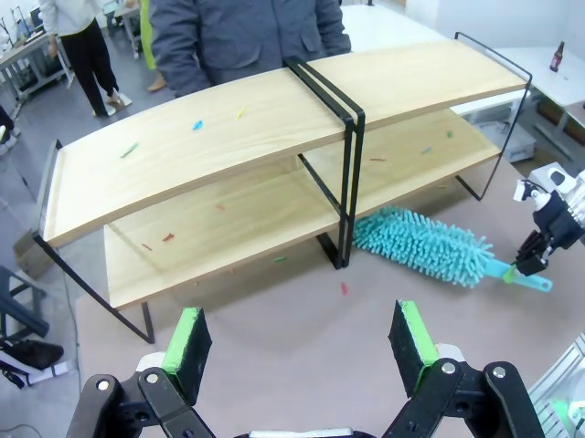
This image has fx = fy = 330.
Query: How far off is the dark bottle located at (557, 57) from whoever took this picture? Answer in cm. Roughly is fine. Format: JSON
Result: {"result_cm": 132}
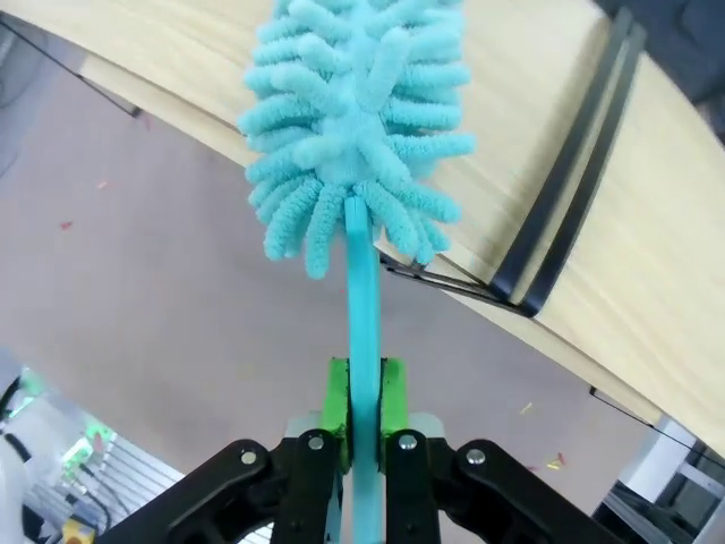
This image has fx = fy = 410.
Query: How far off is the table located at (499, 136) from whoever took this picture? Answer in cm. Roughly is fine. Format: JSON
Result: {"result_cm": 19}
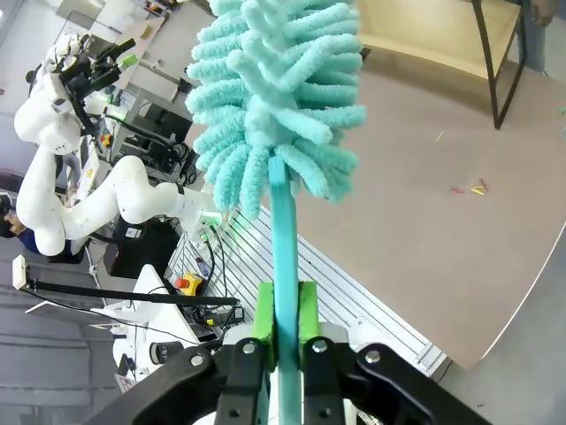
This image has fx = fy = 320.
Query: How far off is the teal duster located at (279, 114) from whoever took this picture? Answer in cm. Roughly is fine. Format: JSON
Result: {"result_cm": 11}
